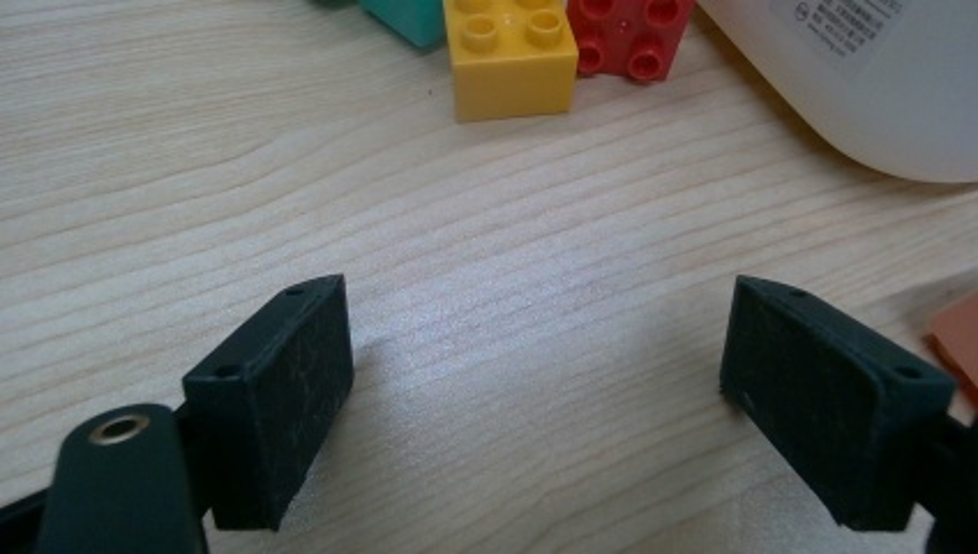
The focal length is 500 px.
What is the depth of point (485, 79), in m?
0.125
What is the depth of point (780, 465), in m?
0.095
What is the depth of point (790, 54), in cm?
12.0
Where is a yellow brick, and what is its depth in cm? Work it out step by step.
Pixel: (510, 38)
Edges: (453, 60), (575, 60)
Size in the image = 575 − 453 = 122 px
True size ≈ 3.0 cm
Distance = focal length × true size ÷ size in the image = 500 × 3.0 ÷ 122 = 12.3 cm
